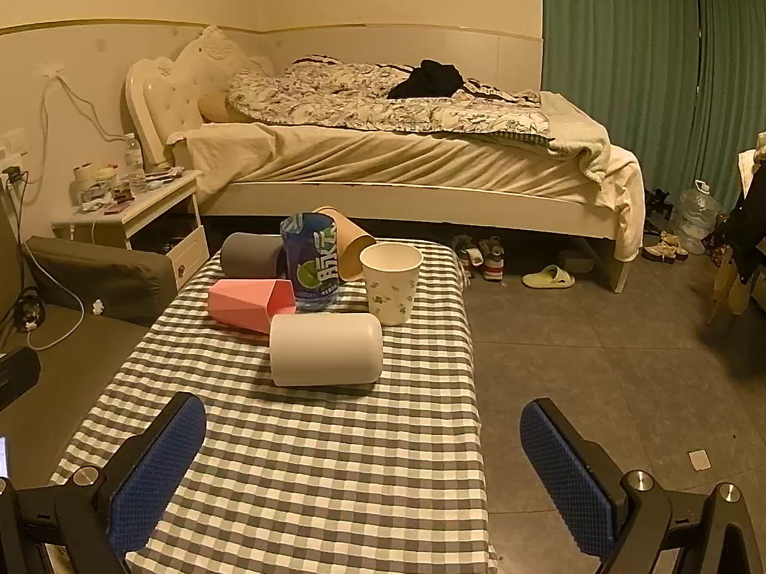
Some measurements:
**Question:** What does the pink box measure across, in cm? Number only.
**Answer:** 6

